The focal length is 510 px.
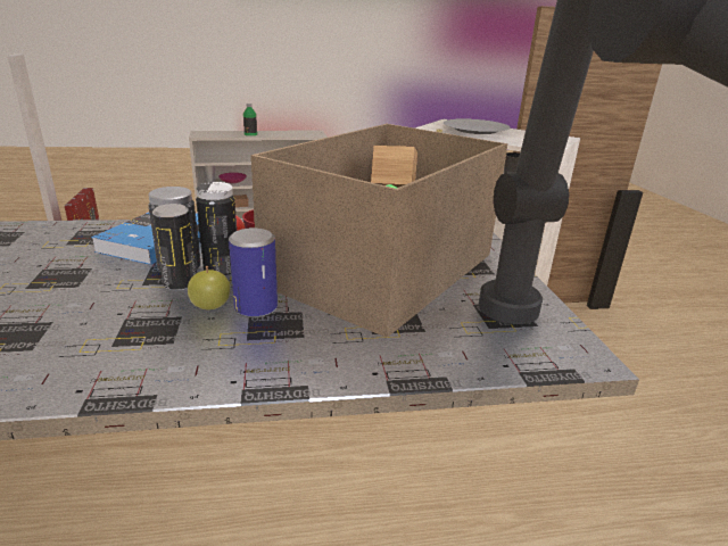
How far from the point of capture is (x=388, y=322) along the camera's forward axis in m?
0.733

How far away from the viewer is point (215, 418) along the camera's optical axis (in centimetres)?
60.6

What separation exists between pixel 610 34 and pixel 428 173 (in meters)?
0.687

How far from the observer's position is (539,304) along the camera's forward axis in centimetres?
78.7

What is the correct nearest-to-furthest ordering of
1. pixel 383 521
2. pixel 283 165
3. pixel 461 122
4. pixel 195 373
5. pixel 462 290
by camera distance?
pixel 195 373 → pixel 283 165 → pixel 462 290 → pixel 383 521 → pixel 461 122

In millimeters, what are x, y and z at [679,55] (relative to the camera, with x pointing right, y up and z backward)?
(206, 142, -336)

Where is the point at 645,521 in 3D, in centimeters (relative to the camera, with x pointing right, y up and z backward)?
(80.4, -71.0, -147.0)

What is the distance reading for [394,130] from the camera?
1.048m

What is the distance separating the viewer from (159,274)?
0.890 m

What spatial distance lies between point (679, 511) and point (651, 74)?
5.513 feet

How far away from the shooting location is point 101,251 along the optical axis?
3.134ft

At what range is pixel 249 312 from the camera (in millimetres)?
768

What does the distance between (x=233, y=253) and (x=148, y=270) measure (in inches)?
10.15

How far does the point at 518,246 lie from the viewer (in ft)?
2.468

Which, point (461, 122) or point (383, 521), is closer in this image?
point (383, 521)

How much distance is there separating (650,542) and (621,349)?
996mm

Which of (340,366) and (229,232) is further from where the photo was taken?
(229,232)
